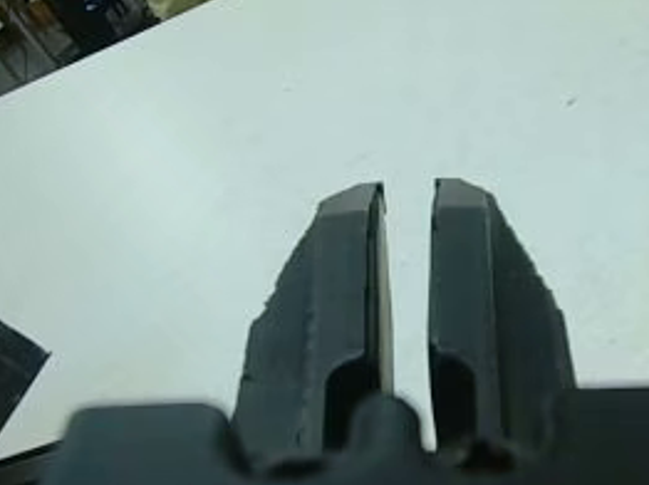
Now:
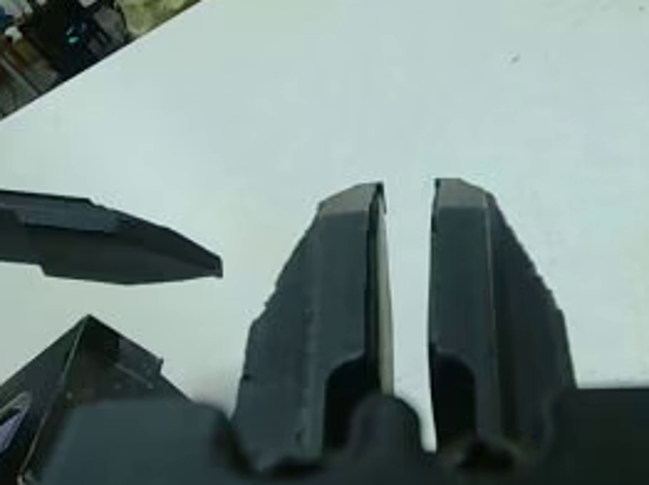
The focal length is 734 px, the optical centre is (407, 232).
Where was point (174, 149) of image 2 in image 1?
[195, 148]
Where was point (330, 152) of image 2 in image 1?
[364, 176]
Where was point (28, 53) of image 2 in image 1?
[44, 15]
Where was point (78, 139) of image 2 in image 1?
[93, 123]
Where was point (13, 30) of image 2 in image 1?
out of view
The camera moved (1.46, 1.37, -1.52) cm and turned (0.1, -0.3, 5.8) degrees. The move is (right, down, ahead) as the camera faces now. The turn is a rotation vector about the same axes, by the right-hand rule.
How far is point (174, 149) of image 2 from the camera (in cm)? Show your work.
In image 1: (195, 148)
Lens distortion: small
Without the rotation = (195, 148) rotated by (-0.1, 0.3, -5.8) degrees = (192, 171)
Parallax in y = 171 - 149 = 22 px
Pixels from centre = 171 - 232 = -61 px
Depth = (focal length × move down - pixels from centre × move ahead) / parallax = (734 × 1.37 - (-61) × (-1.52)) / 22 = (1005.58 - 92.72) / 22 = 912.86 / 22 = 41.5 cm
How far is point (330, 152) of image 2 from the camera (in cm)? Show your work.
In image 1: (364, 176)
Lens distortion: small
Without the rotation = (364, 176) rotated by (-0.1, 0.3, -5.8) degrees = (362, 182)
Parallax in x = 362 - 330 = 32 px
Pixels from centre = 362 - 407 = -45 px
Depth = (focal length × move right - pixels from centre × move ahead) / parallax = (734 × 1.46 - (-45) × (-1.52)) / 32 = (1071.64 - 68.4) / 32 = 1003.24 / 32 = 31.4 cm
